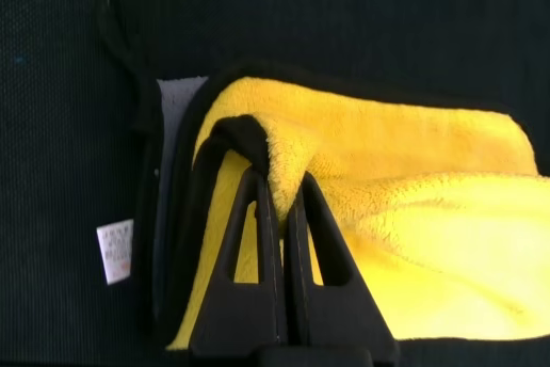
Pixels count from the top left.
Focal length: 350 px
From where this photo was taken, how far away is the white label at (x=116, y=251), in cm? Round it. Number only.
15
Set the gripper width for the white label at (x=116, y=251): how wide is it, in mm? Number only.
12
